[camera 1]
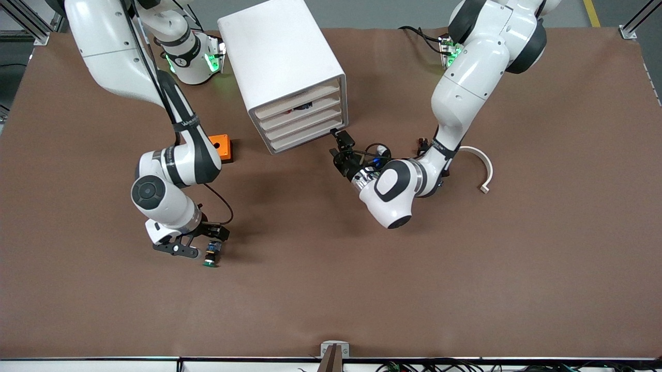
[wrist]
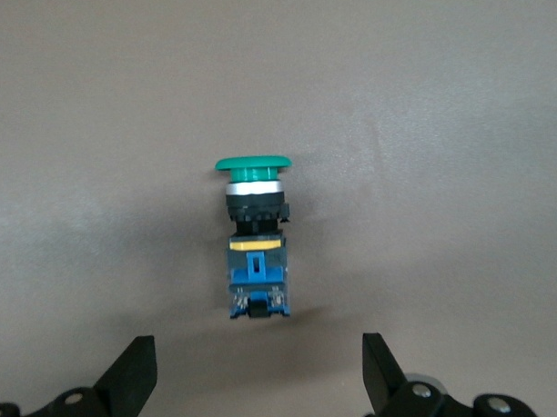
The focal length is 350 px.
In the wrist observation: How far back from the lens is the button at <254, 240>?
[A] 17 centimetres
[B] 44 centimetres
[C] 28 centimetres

A

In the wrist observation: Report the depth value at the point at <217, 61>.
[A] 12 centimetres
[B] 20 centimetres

B

